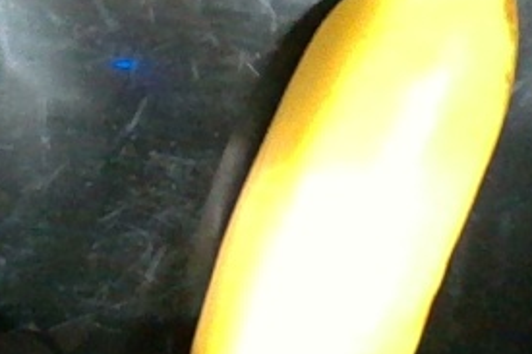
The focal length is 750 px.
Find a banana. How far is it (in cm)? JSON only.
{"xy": [360, 188], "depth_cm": 11.8}
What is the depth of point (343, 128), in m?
0.120
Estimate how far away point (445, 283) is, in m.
0.162
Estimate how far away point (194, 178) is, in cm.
15.6
